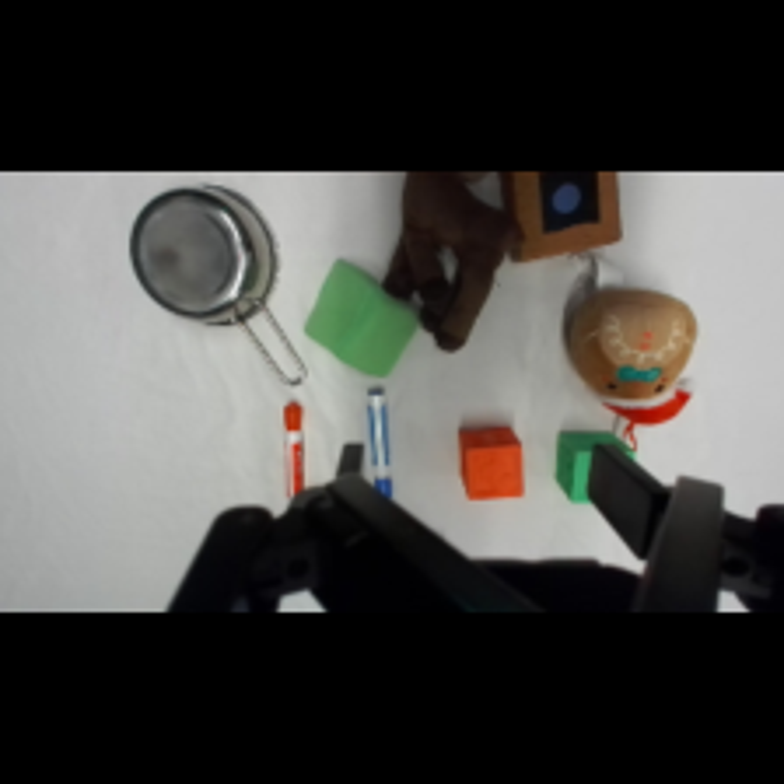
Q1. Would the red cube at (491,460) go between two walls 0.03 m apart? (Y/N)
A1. N

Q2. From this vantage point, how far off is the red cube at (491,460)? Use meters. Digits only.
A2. 0.423

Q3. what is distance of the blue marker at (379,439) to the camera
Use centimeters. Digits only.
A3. 45.4

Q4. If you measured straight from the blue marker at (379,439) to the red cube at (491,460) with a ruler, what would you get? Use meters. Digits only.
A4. 0.118

